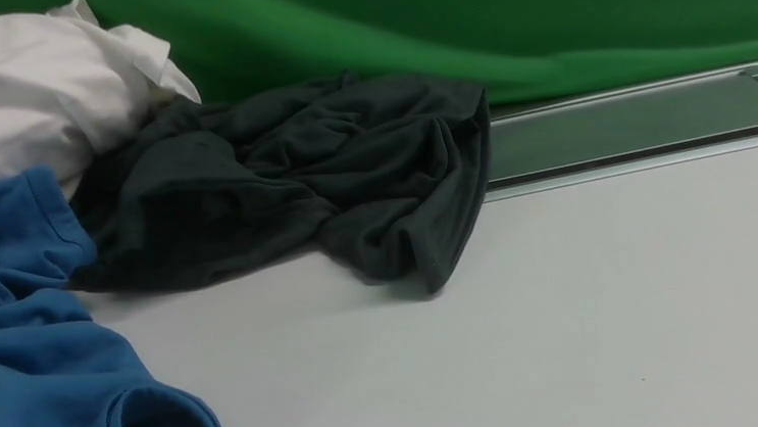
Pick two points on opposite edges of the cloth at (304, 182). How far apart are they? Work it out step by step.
Physical size ≈ 23.6 cm
Edges: (82, 181), (486, 184)
Size in pixels = sqrt((486 - 82)^2 + (184 - 181)^2) = 404 px
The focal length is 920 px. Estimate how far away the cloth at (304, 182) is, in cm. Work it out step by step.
Depth = focal length * physical size / size in pixels = 920 * 23.6 / 404 = 53.7 cm
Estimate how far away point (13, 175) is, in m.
0.509
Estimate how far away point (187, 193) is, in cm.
49.6
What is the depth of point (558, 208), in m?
0.530
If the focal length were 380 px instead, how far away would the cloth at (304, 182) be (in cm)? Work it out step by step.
Depth = focal length * physical size / size in pixels = 380 * 23.6 / 404 = 22.2 cm
